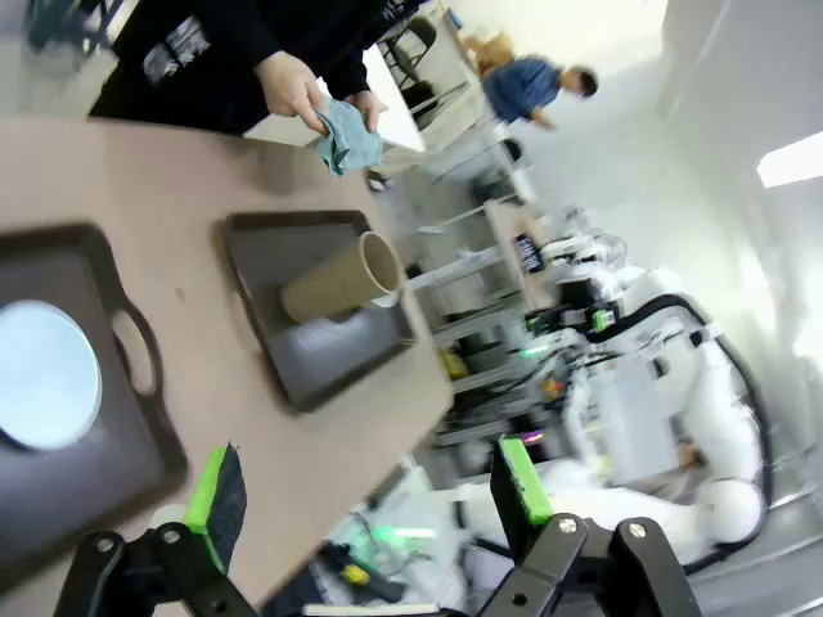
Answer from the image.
**Question:** Tell me if the tan tumbler is up or down from the teal cloth at 350,148 in this photo.
Options: up | down
**Answer:** down

**Question:** Is the tan tumbler too big across to fit between gripper fingers set to 6 centimeters?
Options: Yes | No
**Answer:** Yes

